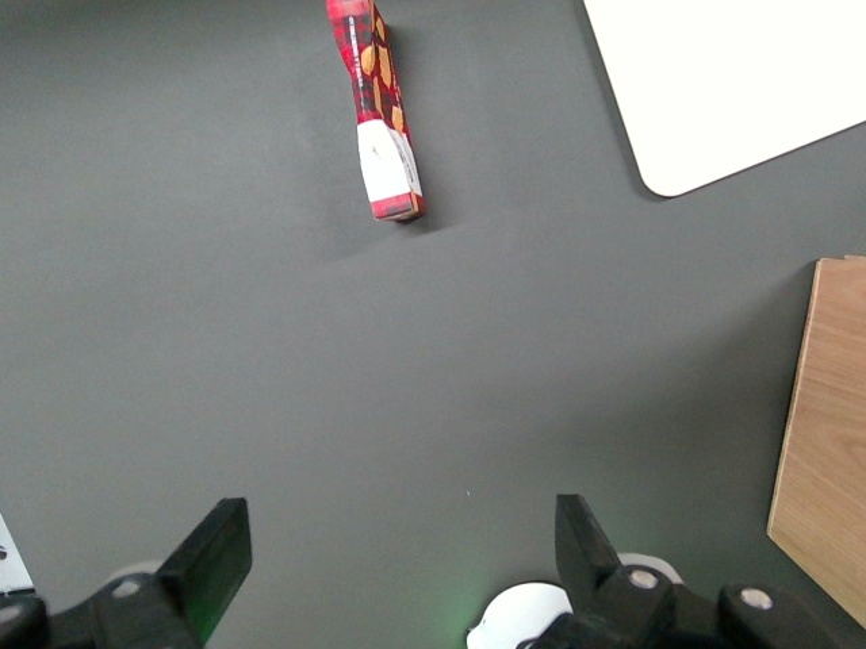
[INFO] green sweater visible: no
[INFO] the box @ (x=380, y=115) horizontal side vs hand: left
